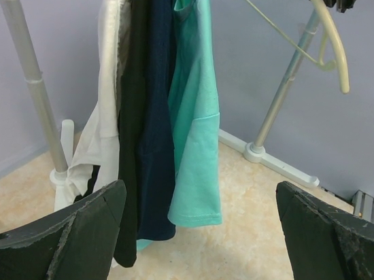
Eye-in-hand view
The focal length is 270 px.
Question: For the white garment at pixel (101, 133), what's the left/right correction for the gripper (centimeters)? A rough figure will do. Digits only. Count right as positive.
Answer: -11

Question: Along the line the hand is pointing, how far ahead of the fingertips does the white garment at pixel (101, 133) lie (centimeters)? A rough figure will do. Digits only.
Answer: 12

